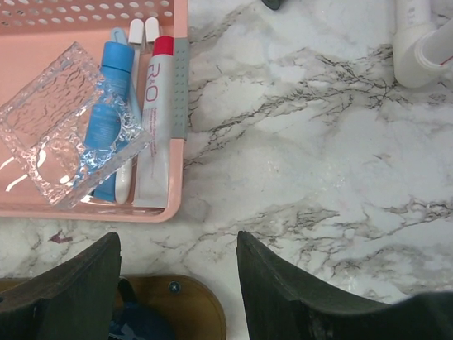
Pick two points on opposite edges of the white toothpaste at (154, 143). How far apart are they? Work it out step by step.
Physical size ≈ 16.1 cm
Endpoints: (150, 207), (162, 36)
Apparent size = sqrt((162 - 150)^2 + (207 - 36)^2) = 171 px
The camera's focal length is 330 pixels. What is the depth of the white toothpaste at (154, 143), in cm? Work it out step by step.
Distance = focal length * physical size / apparent size = 330 * 16.1 / 171 = 31.1 cm
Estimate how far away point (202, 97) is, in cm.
33.2
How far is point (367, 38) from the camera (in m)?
0.309
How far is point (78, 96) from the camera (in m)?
0.263
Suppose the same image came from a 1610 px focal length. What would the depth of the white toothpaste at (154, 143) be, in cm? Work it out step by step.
Distance = focal length * physical size / apparent size = 1610 * 16.1 / 171 = 151.6 cm
